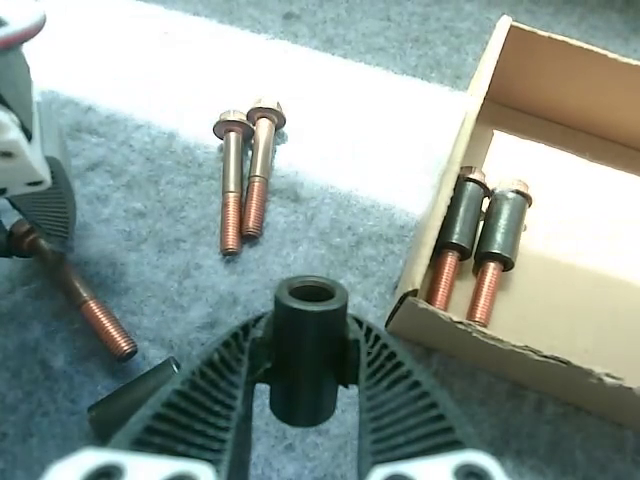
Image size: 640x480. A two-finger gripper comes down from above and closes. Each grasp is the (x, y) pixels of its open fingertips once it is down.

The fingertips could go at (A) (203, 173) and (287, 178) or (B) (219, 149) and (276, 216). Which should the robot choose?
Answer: A

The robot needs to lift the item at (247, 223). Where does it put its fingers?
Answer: [[198, 170], [291, 183]]

